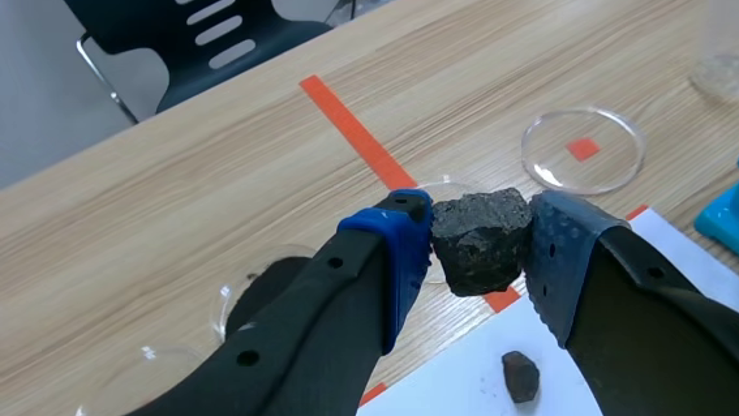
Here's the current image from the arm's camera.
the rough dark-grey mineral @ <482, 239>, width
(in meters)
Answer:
0.024 m.
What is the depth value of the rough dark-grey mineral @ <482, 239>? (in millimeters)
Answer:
129 mm.
